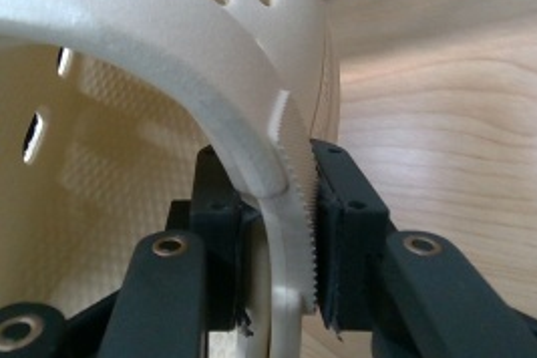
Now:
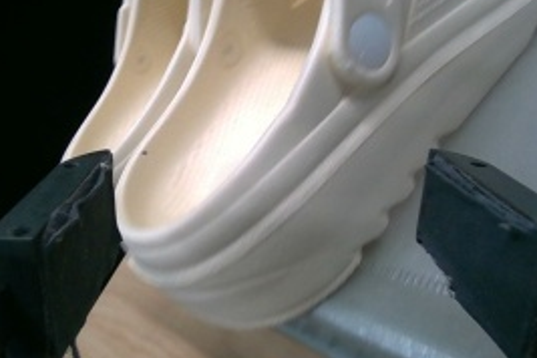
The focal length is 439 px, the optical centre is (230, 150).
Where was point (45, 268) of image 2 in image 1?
on the gripper
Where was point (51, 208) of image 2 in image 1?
on the gripper
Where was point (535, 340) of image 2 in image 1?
on the gripper
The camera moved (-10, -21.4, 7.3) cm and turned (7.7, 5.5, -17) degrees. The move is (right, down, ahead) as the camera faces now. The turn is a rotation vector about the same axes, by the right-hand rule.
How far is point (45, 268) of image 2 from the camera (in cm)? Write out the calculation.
Match in image 1: it moves with the camera, so can't triangulate
Depth ≈ 6.6 cm
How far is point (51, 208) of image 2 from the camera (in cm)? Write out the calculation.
Match in image 1: it moves with the camera, so can't triangulate
Depth ≈ 7.4 cm
